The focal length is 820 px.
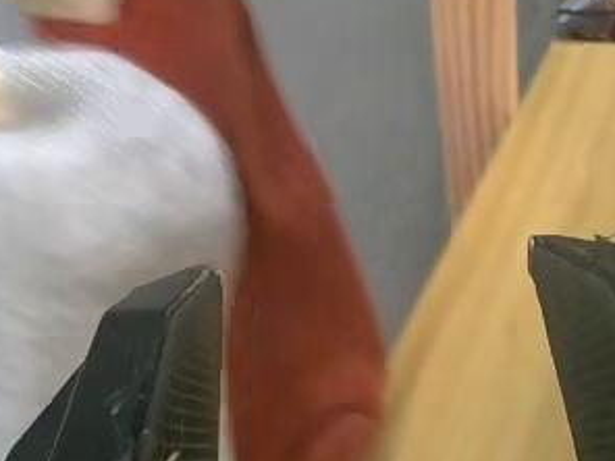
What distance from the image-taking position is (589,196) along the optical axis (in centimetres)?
39.0

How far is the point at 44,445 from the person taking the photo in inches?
2.76

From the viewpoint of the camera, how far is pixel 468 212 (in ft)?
1.299

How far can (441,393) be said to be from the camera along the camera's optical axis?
0.311 meters

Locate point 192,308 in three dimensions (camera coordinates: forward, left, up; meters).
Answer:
(0.089, 0.012, -0.008)

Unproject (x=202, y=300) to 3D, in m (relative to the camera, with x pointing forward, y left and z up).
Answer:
(0.094, 0.012, -0.008)

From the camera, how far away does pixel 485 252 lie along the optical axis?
0.371 m

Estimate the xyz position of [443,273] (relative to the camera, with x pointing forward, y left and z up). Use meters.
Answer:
(0.365, -0.062, -0.019)

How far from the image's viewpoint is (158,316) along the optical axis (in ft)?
0.271

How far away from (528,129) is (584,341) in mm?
374

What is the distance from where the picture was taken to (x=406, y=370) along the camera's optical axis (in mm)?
325

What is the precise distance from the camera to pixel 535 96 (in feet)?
1.547

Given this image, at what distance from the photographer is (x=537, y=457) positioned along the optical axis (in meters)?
0.281
